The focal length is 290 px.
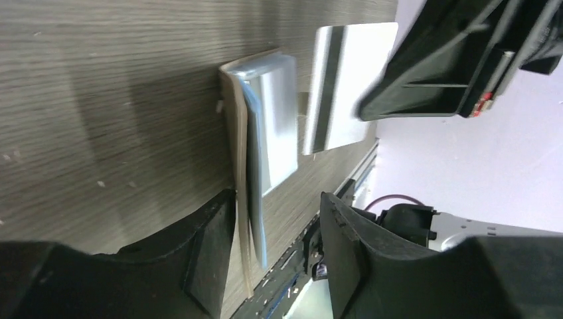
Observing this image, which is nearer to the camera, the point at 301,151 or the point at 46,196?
the point at 46,196

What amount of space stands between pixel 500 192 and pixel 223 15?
678 millimetres

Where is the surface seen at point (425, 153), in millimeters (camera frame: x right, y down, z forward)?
(328, -19, 652)

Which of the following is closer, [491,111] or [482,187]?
[491,111]

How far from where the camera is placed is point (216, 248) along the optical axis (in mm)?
103

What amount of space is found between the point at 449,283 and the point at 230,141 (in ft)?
0.521

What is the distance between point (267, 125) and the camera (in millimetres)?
193

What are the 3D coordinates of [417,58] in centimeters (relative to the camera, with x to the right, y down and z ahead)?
(8.9, -6.7, 18.6)

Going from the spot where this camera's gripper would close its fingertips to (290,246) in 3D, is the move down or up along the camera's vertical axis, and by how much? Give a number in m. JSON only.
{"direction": "down", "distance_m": 0.085}

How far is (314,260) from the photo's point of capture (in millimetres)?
413

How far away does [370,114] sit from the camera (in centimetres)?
19.7

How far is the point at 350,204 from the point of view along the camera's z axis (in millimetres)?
547

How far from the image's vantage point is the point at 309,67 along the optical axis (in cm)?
27.4

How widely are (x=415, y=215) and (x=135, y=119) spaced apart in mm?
383

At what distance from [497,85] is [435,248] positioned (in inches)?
8.98

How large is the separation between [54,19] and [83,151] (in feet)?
0.157

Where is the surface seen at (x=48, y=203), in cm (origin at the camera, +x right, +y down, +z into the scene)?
(-8.9, 1.6, 10.9)

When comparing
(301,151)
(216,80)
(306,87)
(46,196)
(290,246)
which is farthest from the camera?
(290,246)

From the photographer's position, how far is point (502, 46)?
18.4 cm

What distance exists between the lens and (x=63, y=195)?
4.43 inches

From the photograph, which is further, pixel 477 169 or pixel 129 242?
pixel 477 169

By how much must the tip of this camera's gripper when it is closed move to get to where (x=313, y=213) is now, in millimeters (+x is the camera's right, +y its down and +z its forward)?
(46, 54, 246)

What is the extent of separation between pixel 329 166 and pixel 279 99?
0.736 feet

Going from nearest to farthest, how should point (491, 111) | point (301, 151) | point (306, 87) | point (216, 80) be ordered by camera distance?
1. point (216, 80)
2. point (306, 87)
3. point (301, 151)
4. point (491, 111)

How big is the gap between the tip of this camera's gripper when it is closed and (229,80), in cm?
6.7

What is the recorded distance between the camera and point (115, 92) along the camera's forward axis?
12.1 cm

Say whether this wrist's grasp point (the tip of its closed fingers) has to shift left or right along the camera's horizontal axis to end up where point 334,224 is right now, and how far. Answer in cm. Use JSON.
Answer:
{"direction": "right", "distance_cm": 2.1}
